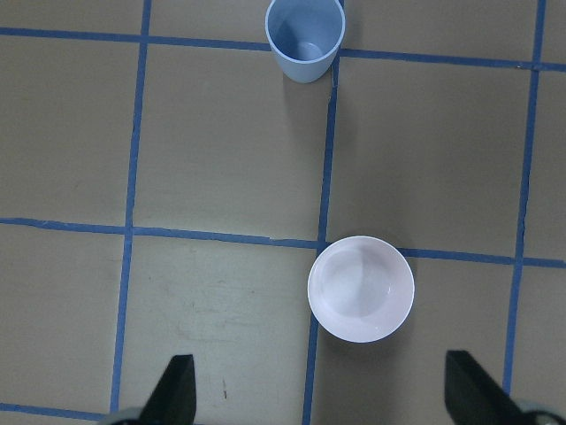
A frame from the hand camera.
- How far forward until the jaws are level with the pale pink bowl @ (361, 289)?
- The pale pink bowl @ (361, 289) is 0.33 meters ahead.
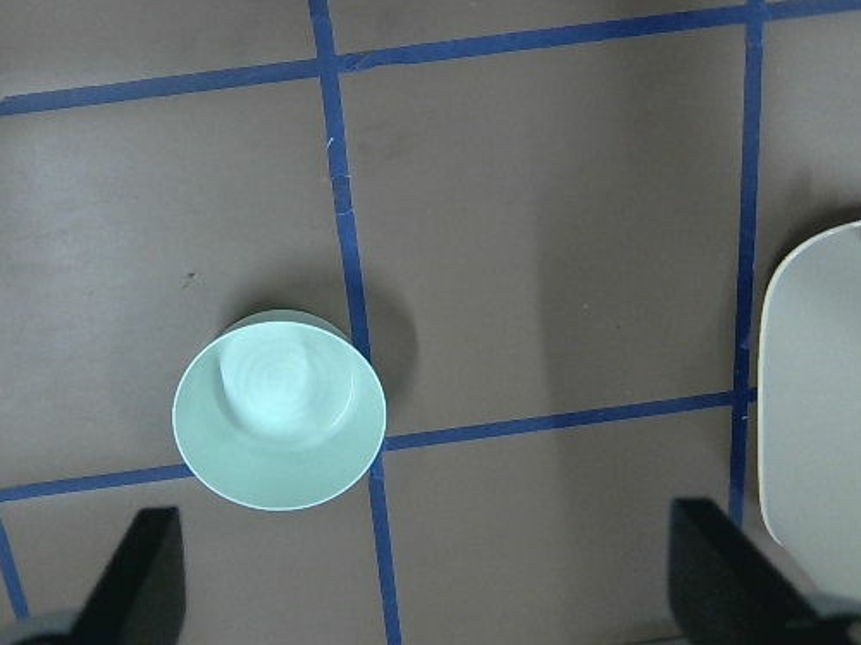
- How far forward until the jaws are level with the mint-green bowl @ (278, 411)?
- The mint-green bowl @ (278, 411) is 0.32 meters ahead.
